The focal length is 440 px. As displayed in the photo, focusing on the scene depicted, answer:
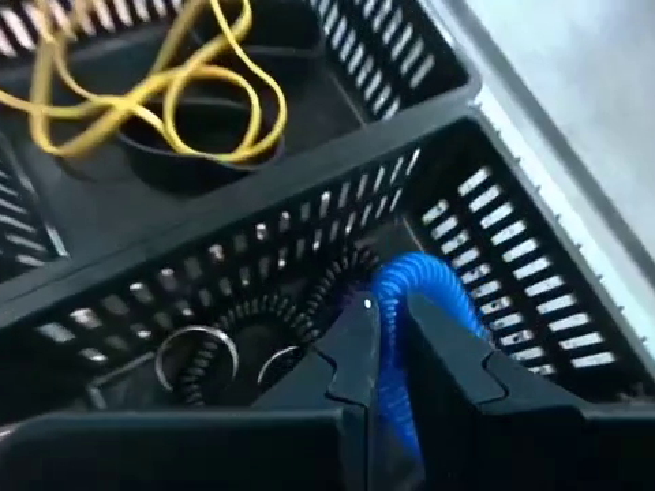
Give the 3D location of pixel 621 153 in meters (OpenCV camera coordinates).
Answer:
(1.038, -0.326, 1.509)

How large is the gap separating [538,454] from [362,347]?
36 millimetres

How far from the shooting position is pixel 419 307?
9.6 centimetres

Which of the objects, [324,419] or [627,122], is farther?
[627,122]

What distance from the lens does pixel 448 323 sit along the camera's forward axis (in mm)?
87

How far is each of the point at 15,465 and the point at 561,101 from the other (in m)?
1.810

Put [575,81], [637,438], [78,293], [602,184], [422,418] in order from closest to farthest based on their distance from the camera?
[637,438] < [422,418] < [78,293] < [602,184] < [575,81]

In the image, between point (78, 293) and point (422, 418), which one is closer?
point (422, 418)

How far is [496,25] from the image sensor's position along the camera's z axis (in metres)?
1.603

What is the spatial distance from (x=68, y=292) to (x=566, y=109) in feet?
5.775

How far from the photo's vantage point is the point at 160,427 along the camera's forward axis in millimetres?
36

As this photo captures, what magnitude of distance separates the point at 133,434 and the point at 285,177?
0.098 m

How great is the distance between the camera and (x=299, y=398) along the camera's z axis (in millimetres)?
61

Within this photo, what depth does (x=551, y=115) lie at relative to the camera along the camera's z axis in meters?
1.508

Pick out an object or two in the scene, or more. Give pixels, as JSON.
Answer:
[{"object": "blue coil ring", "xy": [393, 283]}]

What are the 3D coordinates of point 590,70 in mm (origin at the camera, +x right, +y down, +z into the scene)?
(993, -664, 1623)

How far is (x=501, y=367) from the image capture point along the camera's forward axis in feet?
0.228

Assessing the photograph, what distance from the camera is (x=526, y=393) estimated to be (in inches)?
2.42
